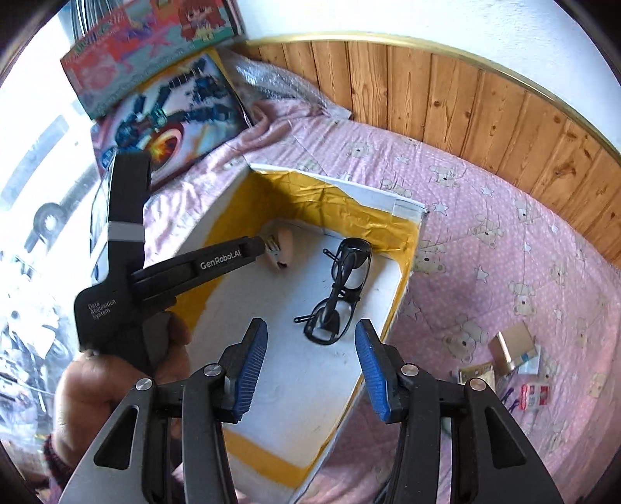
Prompt: Which of these two is further from the camera: the spot at pixel x=253, y=95, the spot at pixel x=358, y=221?
Response: The spot at pixel x=253, y=95 lies farther out.

Prompt: The spot at pixel x=219, y=99 — depth?
Response: 44.8 cm, roughly.

Prompt: Depth of the spot at pixel x=438, y=396 from the viewer?
Response: Estimated at 6.1 cm.

Prompt: Which one's further back, the spot at pixel x=257, y=410 or the spot at pixel x=513, y=208?
Response: The spot at pixel x=513, y=208, by depth.

Prompt: How far is the spot at pixel x=209, y=254 from me, looking through this camera?
Response: Its depth is about 12.7 cm.

Prompt: Checking: how far is the spot at pixel x=253, y=95 from the spot at pixel x=438, y=396?
Response: Approximately 66.9 cm.

Prompt: How far would I have to move to get from the spot at pixel x=219, y=99 to the spot at pixel x=513, y=208 in a straight line?
Response: Roughly 68.1 cm.

